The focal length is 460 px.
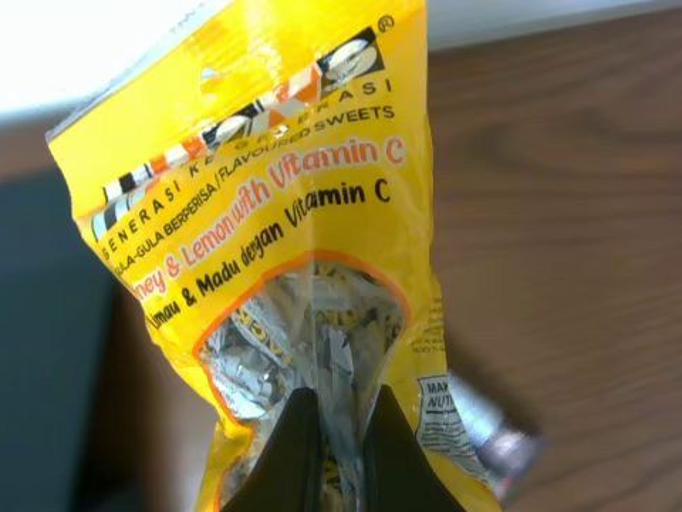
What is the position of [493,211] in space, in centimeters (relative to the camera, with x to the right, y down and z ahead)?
(10.9, -3.2, 33.1)

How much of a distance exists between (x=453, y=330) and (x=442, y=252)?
5.6cm

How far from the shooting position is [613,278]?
0.32 m

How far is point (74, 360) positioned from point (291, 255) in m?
0.28

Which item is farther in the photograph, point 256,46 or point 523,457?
point 523,457

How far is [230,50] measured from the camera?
0.11 metres

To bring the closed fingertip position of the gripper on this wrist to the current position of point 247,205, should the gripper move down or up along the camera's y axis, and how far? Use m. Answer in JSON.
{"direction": "up", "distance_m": 0.046}

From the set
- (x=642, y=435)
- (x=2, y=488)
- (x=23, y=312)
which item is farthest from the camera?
(x=23, y=312)

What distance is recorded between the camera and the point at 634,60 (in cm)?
33.4

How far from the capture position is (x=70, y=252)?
351 millimetres

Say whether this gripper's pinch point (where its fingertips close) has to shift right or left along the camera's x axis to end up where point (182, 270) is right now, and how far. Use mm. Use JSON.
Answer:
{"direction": "left", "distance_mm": 35}

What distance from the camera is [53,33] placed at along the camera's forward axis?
320 millimetres

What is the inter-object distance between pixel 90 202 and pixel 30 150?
32.1cm

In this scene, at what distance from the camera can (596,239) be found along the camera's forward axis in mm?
322

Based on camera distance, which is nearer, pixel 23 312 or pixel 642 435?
pixel 642 435

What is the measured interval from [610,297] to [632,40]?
189 mm

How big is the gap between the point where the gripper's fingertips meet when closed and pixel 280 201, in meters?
0.05

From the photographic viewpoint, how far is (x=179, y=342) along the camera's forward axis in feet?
0.35

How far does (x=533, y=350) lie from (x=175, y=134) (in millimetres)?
285

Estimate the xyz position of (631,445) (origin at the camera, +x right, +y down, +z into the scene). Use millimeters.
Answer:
(192, 126, 306)

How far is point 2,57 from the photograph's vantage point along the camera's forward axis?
334 millimetres

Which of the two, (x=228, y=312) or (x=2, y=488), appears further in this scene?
(x=2, y=488)

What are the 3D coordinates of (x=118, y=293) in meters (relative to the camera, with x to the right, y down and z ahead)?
(-0.170, 0.029, 0.349)

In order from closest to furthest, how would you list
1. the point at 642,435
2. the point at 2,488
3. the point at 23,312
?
1. the point at 2,488
2. the point at 642,435
3. the point at 23,312

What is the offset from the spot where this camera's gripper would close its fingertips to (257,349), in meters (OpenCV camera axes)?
(-0.017, -0.014, 0.007)

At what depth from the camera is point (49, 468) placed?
27.0 centimetres

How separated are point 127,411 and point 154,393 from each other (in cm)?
2.5
